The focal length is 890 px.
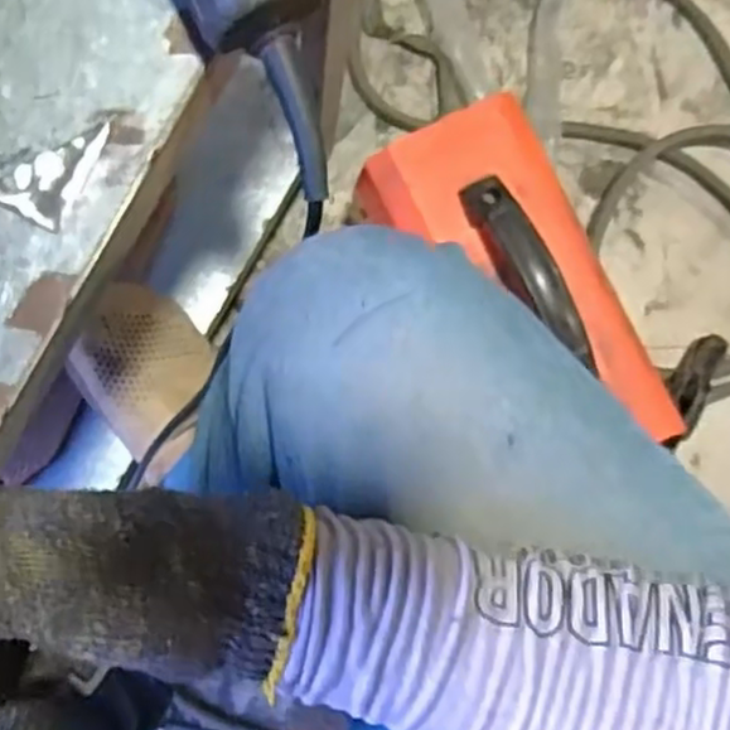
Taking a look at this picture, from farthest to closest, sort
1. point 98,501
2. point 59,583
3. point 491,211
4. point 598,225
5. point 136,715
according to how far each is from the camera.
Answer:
point 598,225
point 491,211
point 136,715
point 98,501
point 59,583

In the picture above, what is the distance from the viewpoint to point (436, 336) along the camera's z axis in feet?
1.102

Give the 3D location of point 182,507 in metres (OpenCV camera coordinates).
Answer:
(-0.059, 0.046, 0.278)

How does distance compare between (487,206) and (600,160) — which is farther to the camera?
(600,160)

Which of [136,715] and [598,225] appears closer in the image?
[136,715]

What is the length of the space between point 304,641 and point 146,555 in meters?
0.061

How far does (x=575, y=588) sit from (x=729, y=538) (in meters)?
0.100

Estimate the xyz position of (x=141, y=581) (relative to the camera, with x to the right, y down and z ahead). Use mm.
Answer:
(-65, 63, 249)

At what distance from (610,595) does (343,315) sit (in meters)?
0.132

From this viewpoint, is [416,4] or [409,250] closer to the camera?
[409,250]

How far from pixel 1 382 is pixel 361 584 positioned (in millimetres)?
190

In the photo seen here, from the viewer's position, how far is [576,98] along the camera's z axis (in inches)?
36.93

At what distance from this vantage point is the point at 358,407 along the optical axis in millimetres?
331

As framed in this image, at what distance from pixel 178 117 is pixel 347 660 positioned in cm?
24.0

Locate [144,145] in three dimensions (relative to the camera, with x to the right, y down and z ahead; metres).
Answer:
(-0.097, -0.096, 0.382)

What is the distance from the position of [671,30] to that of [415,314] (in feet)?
2.498

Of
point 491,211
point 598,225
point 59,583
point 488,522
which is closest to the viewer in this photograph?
point 59,583

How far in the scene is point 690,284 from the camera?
0.947 m

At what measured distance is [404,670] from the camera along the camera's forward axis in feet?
0.929

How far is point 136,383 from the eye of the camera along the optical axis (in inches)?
27.24

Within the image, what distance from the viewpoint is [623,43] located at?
3.152 feet

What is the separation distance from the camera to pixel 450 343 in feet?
1.103

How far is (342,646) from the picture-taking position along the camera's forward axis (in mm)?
281
